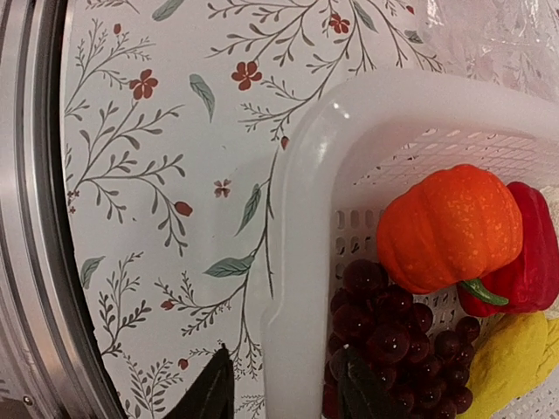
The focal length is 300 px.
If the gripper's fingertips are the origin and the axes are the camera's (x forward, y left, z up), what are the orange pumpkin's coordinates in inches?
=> (0.5, -2.7, 1.7)
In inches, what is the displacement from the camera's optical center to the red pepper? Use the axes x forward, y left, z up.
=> (4.9, -5.5, -1.6)
